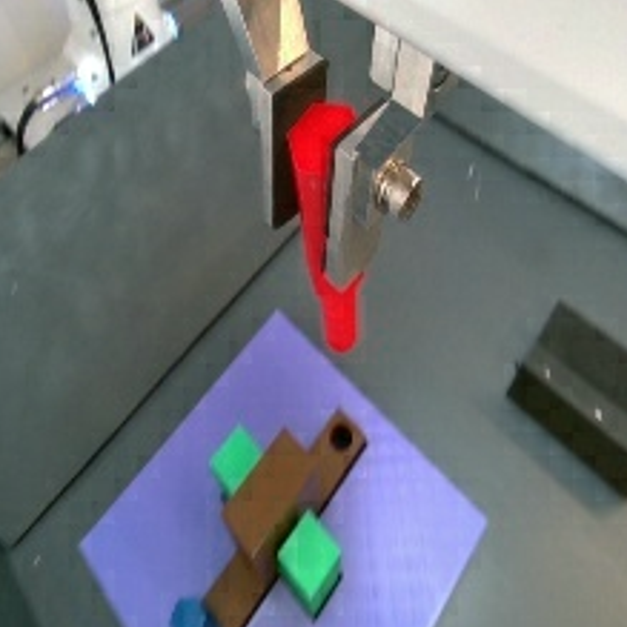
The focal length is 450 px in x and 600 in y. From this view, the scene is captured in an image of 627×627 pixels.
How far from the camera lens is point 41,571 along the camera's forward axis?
15.29 inches

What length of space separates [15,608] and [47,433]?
113 millimetres

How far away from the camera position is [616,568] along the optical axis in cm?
38.4

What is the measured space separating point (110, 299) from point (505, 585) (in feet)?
1.35

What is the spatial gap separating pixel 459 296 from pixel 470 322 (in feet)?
0.09

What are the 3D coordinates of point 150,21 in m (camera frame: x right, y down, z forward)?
(-0.208, -0.280, 0.561)

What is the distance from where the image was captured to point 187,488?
365 mm

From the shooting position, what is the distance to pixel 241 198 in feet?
1.67

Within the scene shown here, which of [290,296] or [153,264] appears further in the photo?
[290,296]

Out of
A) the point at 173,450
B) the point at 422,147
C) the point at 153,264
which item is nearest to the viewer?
the point at 173,450

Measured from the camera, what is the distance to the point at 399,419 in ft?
1.47

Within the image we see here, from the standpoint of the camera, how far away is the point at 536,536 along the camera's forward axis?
1.299 ft

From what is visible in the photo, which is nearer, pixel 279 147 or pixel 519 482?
pixel 279 147

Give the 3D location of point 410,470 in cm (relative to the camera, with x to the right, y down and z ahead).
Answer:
(7.9, 9.6, 36.9)

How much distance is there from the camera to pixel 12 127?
2.162ft

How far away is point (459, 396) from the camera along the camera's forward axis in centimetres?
45.6

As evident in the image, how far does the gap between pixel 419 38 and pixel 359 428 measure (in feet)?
1.07

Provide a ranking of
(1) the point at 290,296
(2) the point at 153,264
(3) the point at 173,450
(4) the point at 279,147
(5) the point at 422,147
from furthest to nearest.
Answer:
(5) the point at 422,147 → (1) the point at 290,296 → (2) the point at 153,264 → (3) the point at 173,450 → (4) the point at 279,147

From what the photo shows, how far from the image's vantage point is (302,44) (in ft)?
0.43

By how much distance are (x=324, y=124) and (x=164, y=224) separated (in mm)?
363

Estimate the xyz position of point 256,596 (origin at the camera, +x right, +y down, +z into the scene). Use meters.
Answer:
(-0.041, 0.153, 0.318)

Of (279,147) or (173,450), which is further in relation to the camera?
(173,450)

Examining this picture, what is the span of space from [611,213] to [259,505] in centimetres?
49.8
